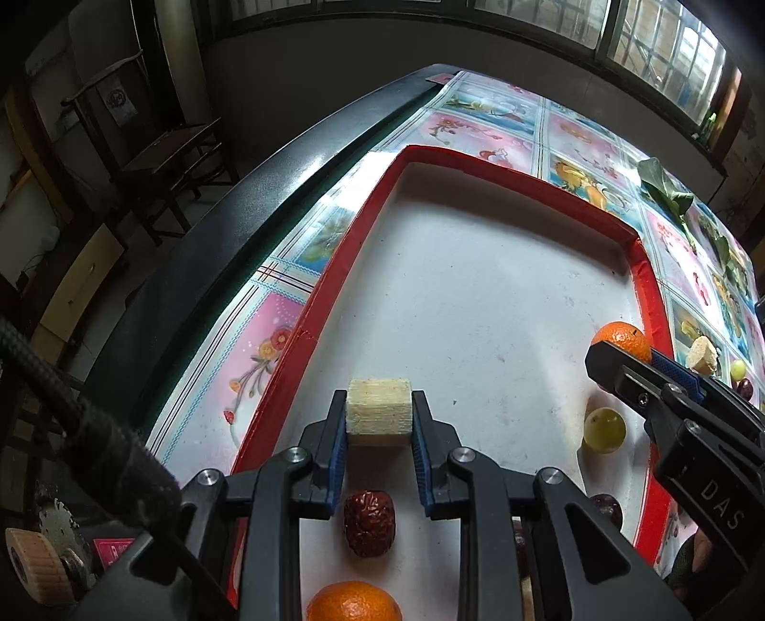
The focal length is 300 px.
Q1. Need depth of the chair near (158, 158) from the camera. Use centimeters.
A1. 73.7 centimeters.

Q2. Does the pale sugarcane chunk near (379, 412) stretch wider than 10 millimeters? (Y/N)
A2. Y

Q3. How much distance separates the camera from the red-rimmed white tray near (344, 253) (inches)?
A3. I'd estimate 5.5 inches.

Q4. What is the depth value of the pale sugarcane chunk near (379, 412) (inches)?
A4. Estimated at 3.8 inches.

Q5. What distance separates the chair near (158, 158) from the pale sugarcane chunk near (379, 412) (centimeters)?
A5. Just about 123.0 centimeters.

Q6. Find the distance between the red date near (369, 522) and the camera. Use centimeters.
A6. I'd estimate 8.8 centimeters.

